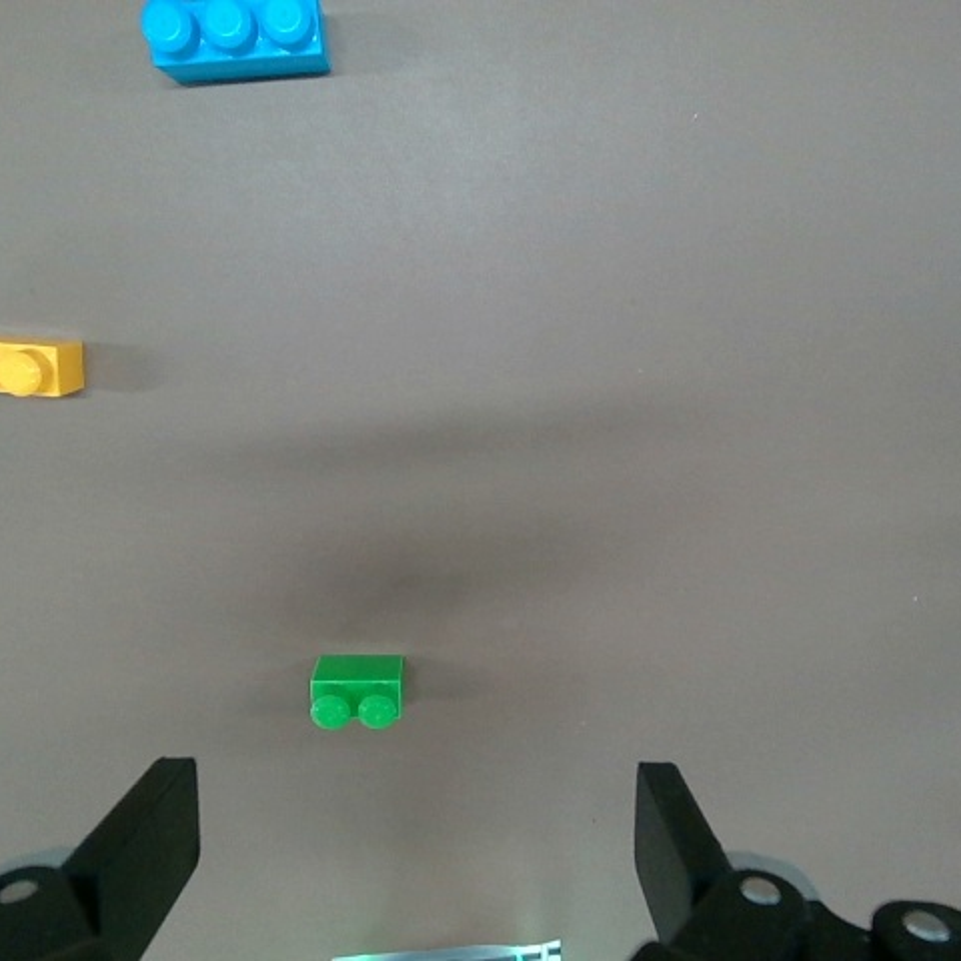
**If the arm carries something sideways from the yellow block located at (15, 369) to the green brick located at (359, 693), which direction does it move across the picture, left or right?
Options: right | left**
right

**From the camera's view, would pushing the yellow block located at (15, 369) on its right side make it slide toward the blue three-stud brick located at (237, 33)?
Options: yes | no**
no

**Relative to the blue three-stud brick located at (237, 33), is steering to the left a move toward or away from it?
Options: away from | toward**
toward

**Gripper's leading side when heading for the green brick located at (359, 693), camera view: right or left?
Options: right | left**
left

**If the robot must leave behind whichever item appears nearer the top of the photo, which of the green brick located at (359, 693) or the blue three-stud brick located at (237, 33) does it take?
Options: the blue three-stud brick | the green brick**
the green brick

